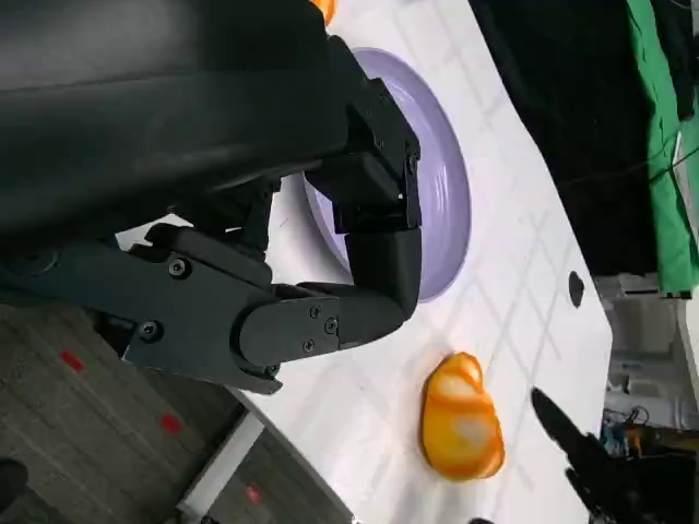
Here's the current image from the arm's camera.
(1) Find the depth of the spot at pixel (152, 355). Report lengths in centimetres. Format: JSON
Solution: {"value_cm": 7.2}
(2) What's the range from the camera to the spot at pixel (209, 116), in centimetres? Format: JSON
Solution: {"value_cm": 6.1}
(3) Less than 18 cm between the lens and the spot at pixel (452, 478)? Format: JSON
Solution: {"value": false}
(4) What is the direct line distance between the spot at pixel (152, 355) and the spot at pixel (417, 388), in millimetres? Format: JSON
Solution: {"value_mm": 319}
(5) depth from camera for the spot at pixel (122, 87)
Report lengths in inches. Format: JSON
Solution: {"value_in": 2.1}
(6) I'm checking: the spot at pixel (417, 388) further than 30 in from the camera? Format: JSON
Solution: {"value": false}
